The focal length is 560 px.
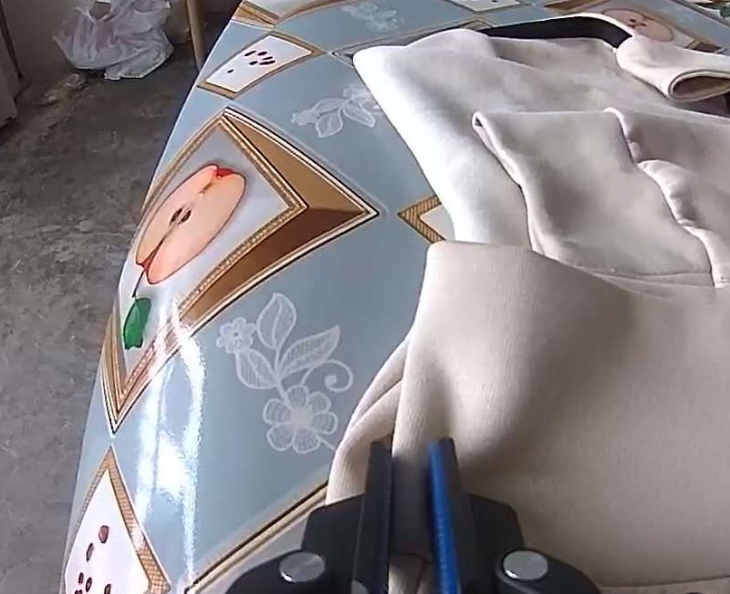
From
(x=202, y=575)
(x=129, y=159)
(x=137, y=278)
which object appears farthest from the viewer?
(x=129, y=159)

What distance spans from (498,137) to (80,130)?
1204 millimetres

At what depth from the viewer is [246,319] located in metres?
0.187

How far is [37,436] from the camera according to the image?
2.135 feet

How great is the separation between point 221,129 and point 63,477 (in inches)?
21.99

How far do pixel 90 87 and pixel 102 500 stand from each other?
1.419 metres

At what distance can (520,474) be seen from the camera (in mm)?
126

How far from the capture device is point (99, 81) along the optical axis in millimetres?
1286

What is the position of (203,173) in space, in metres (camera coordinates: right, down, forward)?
(-0.078, -0.060, 0.256)

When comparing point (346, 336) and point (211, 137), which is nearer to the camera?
point (346, 336)

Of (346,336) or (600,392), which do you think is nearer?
(600,392)

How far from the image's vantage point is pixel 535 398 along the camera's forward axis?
0.432 ft

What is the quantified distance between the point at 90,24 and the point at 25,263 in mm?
715

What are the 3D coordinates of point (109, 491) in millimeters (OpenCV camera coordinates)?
(-88, 64, 167)

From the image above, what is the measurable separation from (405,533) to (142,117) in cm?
126.1

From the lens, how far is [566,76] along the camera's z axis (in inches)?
10.76

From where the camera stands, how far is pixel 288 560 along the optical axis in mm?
79

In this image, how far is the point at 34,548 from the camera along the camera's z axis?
1.809ft

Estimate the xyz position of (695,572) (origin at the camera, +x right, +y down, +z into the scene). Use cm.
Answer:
(8.1, 6.7, 10.7)

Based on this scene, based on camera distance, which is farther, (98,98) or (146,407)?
(98,98)

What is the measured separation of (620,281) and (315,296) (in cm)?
10.1

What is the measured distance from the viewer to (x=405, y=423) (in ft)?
0.433

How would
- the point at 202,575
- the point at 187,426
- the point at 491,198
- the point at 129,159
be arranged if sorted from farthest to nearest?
the point at 129,159 → the point at 491,198 → the point at 187,426 → the point at 202,575
